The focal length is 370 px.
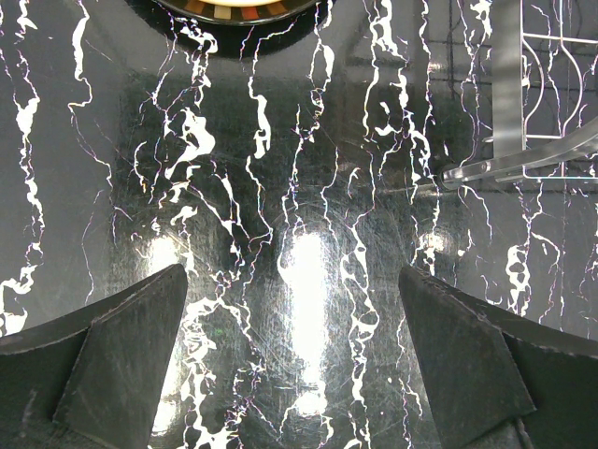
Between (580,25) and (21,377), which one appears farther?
(580,25)

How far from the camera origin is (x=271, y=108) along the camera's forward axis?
0.305 meters

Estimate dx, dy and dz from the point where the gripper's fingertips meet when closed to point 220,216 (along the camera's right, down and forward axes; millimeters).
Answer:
(-64, -29, 149)

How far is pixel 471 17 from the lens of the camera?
336 mm

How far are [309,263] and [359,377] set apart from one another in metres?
0.111

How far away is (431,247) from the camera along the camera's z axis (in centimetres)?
33.1

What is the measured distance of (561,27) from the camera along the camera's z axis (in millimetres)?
353

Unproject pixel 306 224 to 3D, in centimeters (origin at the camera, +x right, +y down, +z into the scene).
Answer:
(0.6, -0.3, 31.1)

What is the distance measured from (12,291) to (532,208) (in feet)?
1.488

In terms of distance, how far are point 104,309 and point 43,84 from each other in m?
0.263

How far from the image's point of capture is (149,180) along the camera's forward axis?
28.8cm

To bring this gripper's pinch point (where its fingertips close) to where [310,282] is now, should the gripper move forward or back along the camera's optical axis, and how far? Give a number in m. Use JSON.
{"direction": "forward", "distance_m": 0.163}

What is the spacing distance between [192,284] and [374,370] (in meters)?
0.176

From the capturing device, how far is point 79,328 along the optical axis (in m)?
0.083

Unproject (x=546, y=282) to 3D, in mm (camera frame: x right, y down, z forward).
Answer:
(241, 54, 353)

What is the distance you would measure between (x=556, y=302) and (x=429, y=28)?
29.0 cm

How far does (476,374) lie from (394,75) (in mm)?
294

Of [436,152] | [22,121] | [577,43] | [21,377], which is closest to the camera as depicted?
[21,377]

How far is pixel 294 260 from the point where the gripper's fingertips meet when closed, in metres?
0.161

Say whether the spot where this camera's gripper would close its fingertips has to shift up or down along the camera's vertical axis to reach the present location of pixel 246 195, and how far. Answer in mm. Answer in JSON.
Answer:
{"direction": "up", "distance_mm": 47}

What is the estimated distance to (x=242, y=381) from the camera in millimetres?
303

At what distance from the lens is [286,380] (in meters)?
0.309

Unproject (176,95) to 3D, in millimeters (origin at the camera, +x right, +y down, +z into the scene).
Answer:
(-100, -106, 291)

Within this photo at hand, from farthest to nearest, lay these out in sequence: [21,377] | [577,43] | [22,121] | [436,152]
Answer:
[577,43]
[436,152]
[22,121]
[21,377]

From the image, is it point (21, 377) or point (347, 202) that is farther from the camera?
point (347, 202)

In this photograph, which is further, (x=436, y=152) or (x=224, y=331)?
(x=436, y=152)

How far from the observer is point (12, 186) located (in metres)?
0.271
